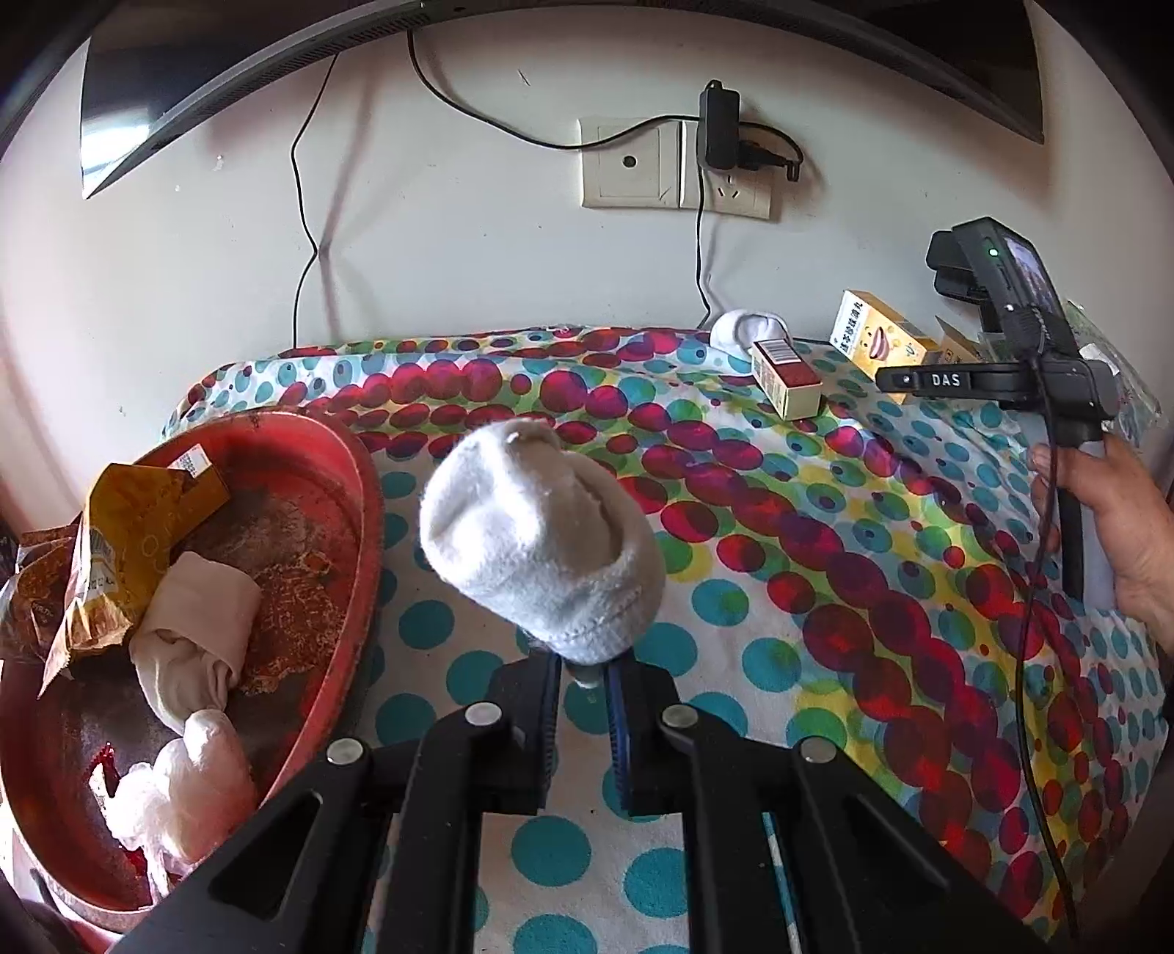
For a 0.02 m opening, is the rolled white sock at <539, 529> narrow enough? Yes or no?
No

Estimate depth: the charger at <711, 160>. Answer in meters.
Roughly 0.256 m

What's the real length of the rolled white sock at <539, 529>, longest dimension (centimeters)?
Roughly 5.7 cm

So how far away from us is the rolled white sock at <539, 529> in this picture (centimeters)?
Roughly 8.0 cm

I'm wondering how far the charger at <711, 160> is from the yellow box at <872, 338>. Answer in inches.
Roughly 7.1 in

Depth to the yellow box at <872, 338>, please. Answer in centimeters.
Roughly 26.5 cm

